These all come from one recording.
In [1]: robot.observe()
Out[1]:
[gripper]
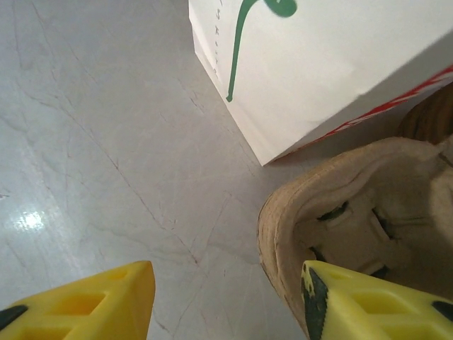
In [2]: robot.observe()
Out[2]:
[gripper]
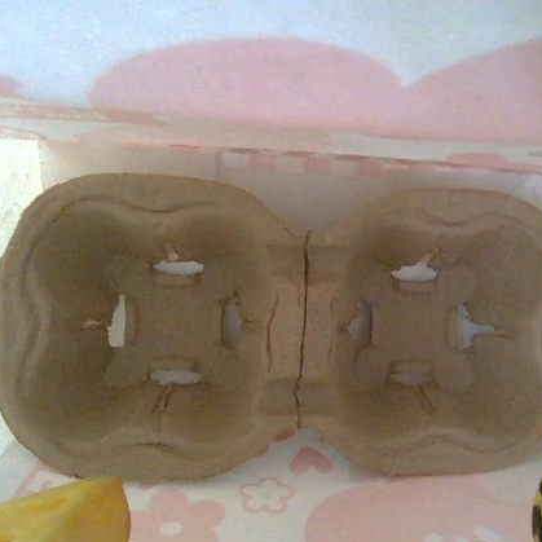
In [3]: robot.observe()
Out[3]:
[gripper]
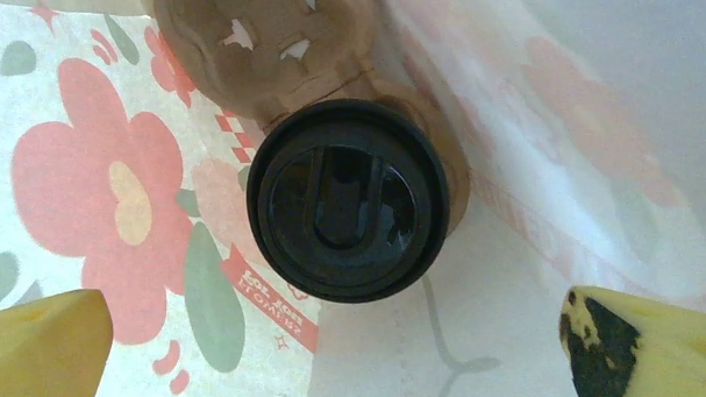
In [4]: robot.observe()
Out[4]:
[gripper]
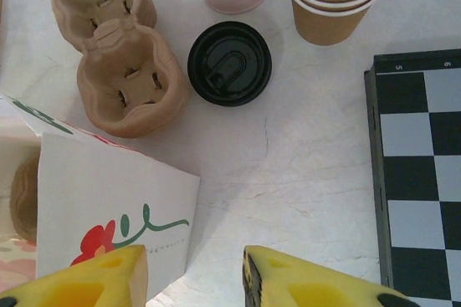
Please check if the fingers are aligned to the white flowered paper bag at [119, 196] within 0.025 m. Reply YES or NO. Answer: NO
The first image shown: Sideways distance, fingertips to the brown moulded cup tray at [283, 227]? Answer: That's 0.026 m right.
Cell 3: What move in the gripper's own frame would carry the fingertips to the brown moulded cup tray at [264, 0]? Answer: Estimate: 0.042 m left, 0.025 m up and 0.225 m forward.
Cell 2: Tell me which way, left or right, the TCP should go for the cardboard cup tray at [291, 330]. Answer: The cardboard cup tray at [291, 330]? left.
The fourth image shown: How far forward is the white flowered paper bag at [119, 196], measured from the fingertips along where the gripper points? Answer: It's 0.092 m.
